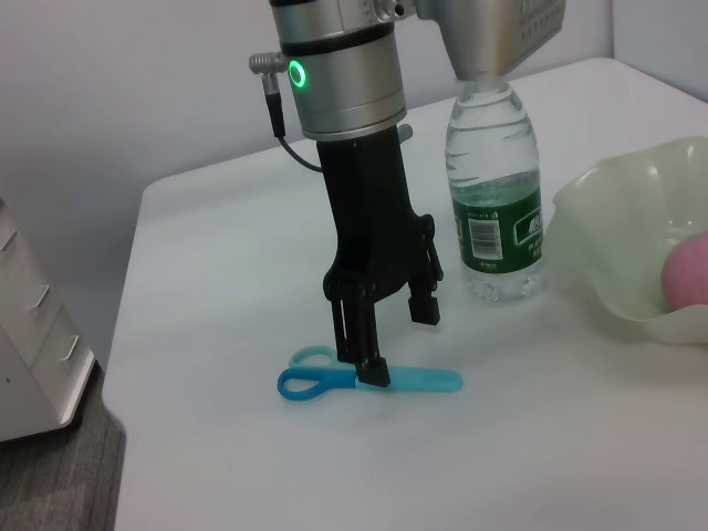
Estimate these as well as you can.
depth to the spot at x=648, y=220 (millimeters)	497
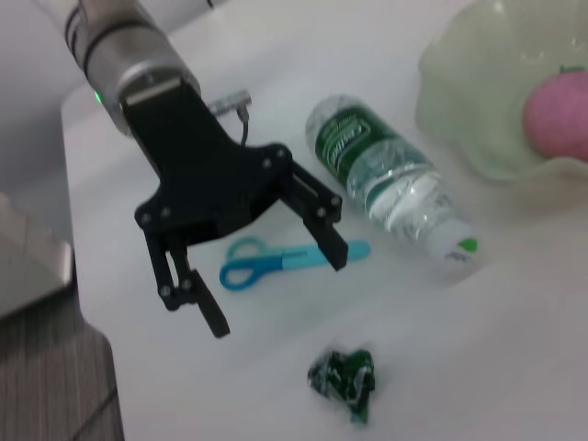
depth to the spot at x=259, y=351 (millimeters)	398
